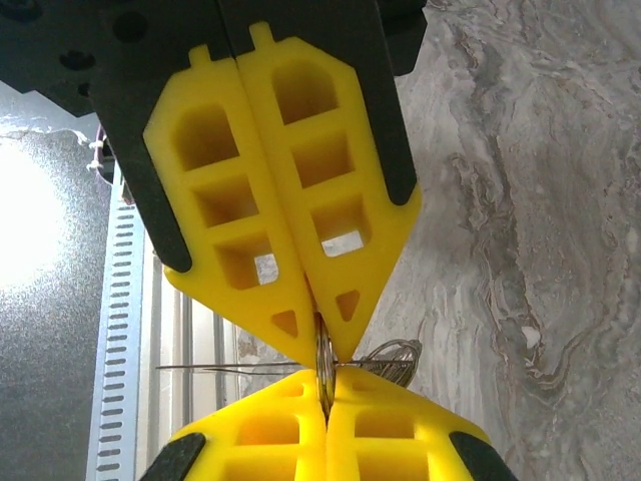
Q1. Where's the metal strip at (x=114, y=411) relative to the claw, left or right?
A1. Confirmed: left.

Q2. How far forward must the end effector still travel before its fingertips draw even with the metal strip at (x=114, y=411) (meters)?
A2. 0.180 m.

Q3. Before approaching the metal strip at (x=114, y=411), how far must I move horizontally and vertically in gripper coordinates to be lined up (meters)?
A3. The gripper should go 0.186 m left and 0.214 m down.

